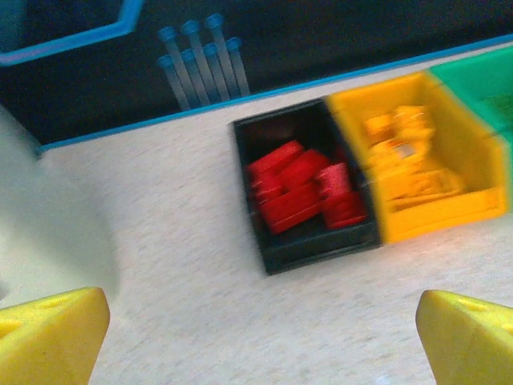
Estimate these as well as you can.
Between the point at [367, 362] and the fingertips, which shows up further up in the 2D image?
the fingertips
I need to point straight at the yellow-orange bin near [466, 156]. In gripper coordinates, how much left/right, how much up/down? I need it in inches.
right 8.5, then down 1.6
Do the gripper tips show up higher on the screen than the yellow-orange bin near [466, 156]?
no
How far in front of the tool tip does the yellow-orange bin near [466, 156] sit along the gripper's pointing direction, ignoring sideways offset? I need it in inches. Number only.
9.6
